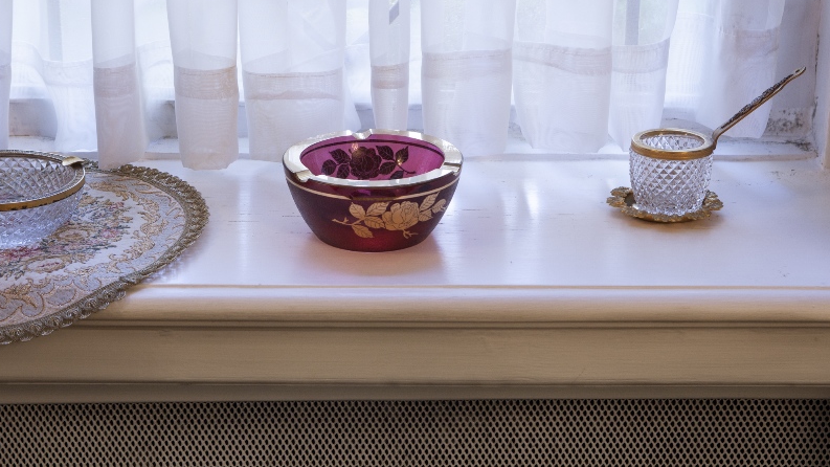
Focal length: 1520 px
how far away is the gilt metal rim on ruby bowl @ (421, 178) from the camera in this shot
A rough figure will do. 1.2 m
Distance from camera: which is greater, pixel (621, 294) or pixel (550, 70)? Pixel (550, 70)
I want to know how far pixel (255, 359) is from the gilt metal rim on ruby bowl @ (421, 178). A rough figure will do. 0.2 m
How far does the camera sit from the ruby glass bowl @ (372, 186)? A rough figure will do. 1.2 m
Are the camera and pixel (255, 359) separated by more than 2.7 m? Nope
